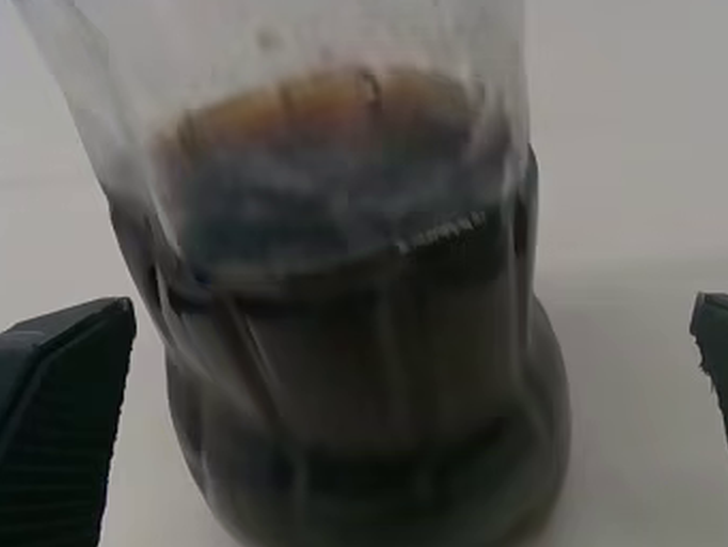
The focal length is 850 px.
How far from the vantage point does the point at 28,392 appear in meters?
0.070

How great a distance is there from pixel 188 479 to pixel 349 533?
31 mm

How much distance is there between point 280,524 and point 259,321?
0.034m

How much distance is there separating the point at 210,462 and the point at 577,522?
0.057m

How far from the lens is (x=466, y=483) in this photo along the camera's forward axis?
0.373ft

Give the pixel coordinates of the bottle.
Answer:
(306,180)

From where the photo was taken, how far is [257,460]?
0.371ft

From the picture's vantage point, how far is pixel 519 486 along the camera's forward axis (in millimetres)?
120

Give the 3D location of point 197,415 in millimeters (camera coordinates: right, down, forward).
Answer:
(-23, 20, 117)

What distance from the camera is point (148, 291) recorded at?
4.24 inches

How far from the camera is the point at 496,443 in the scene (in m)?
0.116

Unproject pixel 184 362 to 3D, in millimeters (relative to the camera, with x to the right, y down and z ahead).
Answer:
(-24, 12, 113)

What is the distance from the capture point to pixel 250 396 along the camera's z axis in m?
0.107

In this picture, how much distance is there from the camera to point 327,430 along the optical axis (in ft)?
0.351
